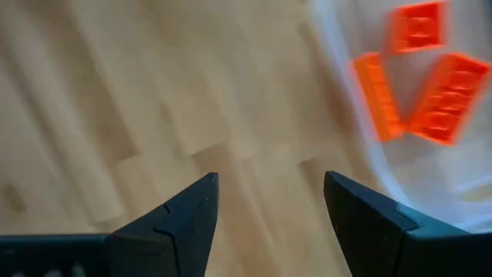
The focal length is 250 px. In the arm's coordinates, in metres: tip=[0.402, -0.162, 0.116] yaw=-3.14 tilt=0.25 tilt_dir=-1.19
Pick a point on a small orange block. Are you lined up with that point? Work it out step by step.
Small orange block: pixel (457, 81)
Where the gripper would land: (275, 142)
Error right in the picture ≈ 0.135 m
Error up in the picture ≈ 0.052 m
Picture right, in the arm's axes = (cos(yaw), sin(yaw)) = (cos(-3.14), sin(-3.14)) = (-1.000, -0.002)
Picture up, in the arm's axes = (-sin(yaw), cos(yaw)) = (0.002, -1.000)
Move = error right × picture right + error up × picture up = 0.135 × (-1.000, -0.002) + 0.052 × (0.002, -1.000) = (-0.135, -0.052) m
Goal = tip + move = (0.402, -0.162) + (-0.135, -0.052) = (0.267, -0.214) m
Distance to move = √((-0.135)² + (-0.052)²) = 0.145 m
Lined up (within 0.02 m)? 0.145 ≥ 0.02, so no
